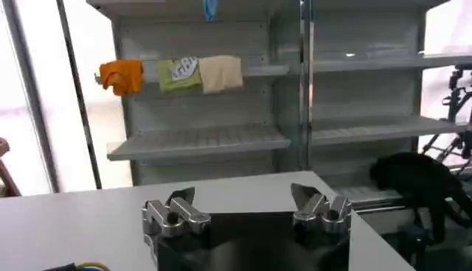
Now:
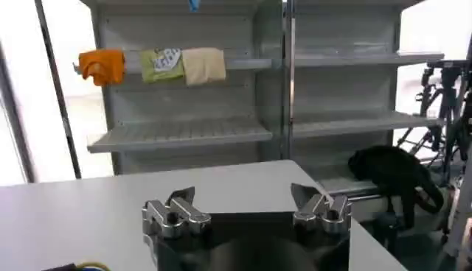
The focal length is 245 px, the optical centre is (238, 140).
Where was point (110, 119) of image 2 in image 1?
[128, 127]
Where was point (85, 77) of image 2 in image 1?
[105, 87]
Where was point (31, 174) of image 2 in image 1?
[55, 180]
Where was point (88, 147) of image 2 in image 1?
[108, 155]
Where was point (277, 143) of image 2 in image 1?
[295, 150]
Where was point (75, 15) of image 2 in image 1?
[97, 26]
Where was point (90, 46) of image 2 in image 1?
[111, 56]
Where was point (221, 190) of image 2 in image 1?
[239, 202]
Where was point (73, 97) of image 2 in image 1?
[94, 106]
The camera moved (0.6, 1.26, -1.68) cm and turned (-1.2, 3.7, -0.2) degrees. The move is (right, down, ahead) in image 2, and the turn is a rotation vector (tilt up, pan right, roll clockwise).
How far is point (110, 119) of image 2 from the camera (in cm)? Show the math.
Same point in image 1: (128, 127)
Lens distortion: small
With the camera's turn undone = (128, 127) rotated by (1.2, -3.7, 0.2) degrees = (108, 121)
Disparity in x = 108 - 110 = -2 px, too small to triangulate
Estimated depth ≈ 148.5 cm
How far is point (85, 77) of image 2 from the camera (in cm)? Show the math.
Same point in image 1: (105, 87)
Lens distortion: small
With the camera's turn undone = (105, 87) rotated by (1.2, -3.7, 0.2) degrees = (83, 79)
Disparity in x = 83 - 85 = -2 px, too small to triangulate
Estimated depth ≈ 107.8 cm
